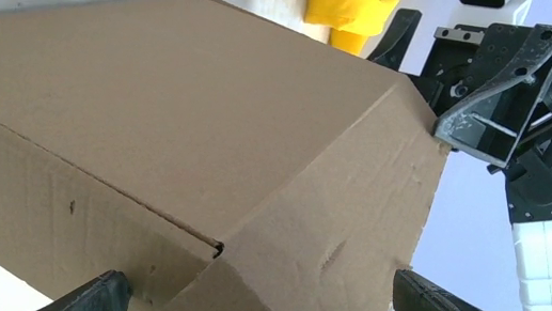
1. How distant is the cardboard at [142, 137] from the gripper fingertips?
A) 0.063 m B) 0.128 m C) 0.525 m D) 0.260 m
A)
